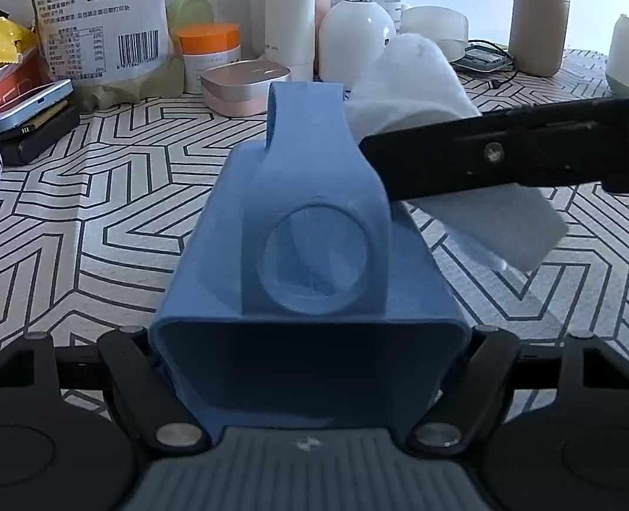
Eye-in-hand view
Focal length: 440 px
For this image, determine the depth of the point at <387, 108>. A rough figure will do.
12 centimeters

please estimate depth for the point at <461, 380>
A rough figure will do.
8 centimeters

How far back from the lens is the point at <174, 68>? A rough figure will do.
38 centimeters

the depth at the point at <89, 151>? A rough figure will do.
30 centimeters

Estimate depth: the point at <560, 172>. A rough figure will do.
9 centimeters

Tell me the distance between the camera and the point at <490, 124>. A rough figure will do.
10 centimeters

So how far away from us is the point at <184, 349> in this picture? A rough figure will do.
8 centimeters

